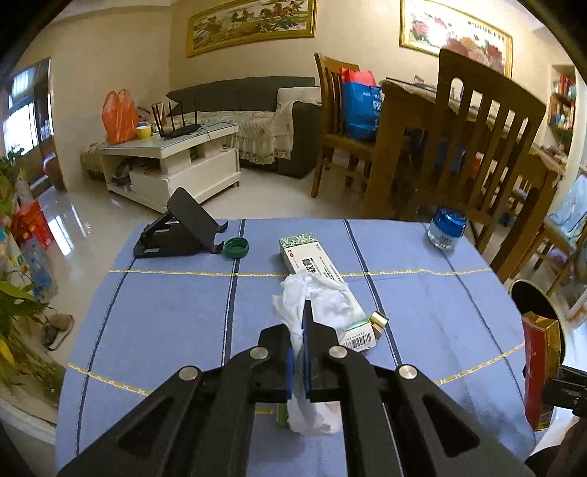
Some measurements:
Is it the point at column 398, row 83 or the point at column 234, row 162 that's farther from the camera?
The point at column 234, row 162.

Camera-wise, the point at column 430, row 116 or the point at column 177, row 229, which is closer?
The point at column 177, row 229.

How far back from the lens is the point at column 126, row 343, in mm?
177 millimeters.

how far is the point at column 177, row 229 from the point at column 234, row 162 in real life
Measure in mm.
1218 millimeters.

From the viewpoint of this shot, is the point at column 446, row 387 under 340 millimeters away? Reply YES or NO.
YES.

